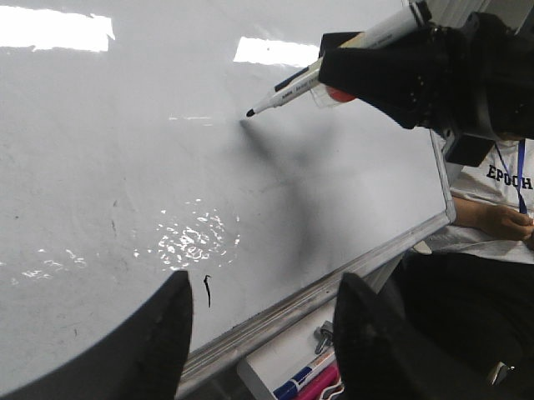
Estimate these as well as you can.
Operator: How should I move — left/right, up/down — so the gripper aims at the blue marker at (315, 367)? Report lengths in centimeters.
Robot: right 6.1 centimeters, then down 30.0 centimeters
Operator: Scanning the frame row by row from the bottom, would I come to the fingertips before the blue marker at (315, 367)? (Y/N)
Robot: N
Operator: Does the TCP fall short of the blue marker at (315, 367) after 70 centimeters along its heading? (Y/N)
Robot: N
